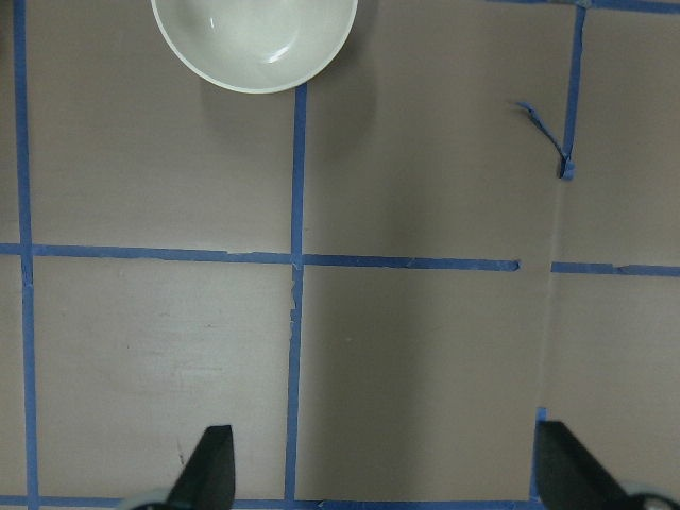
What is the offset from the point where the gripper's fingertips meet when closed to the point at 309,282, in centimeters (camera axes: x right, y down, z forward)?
(-4.3, -3.4, 29.3)

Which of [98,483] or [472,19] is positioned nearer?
[472,19]

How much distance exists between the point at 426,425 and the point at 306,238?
0.704 feet

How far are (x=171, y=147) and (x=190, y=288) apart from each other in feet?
0.416

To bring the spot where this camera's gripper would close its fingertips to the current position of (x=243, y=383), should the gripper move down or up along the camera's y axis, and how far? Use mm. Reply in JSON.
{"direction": "down", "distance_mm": 61}

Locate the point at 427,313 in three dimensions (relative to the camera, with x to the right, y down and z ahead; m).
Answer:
(0.080, 0.053, 0.462)

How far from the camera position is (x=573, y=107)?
0.446m

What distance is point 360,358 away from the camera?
465 mm

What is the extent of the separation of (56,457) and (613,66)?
62.7 centimetres

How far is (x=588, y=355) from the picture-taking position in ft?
1.561

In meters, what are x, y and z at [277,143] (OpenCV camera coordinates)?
(-0.058, -0.100, 0.437)

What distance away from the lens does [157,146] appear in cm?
43.2

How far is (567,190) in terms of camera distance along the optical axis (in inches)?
17.90

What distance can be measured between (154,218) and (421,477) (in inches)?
13.89

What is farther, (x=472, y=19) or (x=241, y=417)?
(x=241, y=417)

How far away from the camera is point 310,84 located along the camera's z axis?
0.432 meters

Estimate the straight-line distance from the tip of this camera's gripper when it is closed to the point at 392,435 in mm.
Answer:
337

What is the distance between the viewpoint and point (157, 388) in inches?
18.05

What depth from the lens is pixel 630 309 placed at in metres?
0.472

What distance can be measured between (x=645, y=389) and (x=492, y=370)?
156 millimetres

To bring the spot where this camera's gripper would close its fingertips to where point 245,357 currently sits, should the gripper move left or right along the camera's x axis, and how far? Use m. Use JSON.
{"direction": "left", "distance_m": 0.103}

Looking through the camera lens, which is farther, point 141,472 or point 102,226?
point 141,472

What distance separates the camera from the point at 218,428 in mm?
142

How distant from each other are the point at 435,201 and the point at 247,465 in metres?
0.307

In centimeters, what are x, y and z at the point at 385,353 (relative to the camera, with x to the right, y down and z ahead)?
(4.0, 9.1, 46.5)
